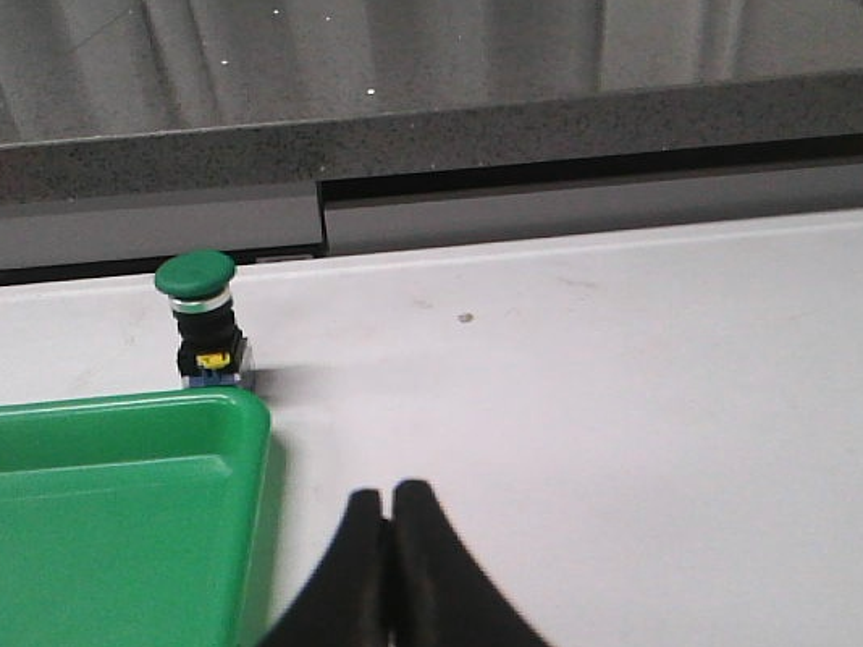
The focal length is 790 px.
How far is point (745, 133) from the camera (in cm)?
49.6
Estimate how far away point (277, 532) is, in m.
0.335
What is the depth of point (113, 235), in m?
0.541
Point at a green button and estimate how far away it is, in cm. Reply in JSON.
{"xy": [196, 274], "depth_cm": 37.4}
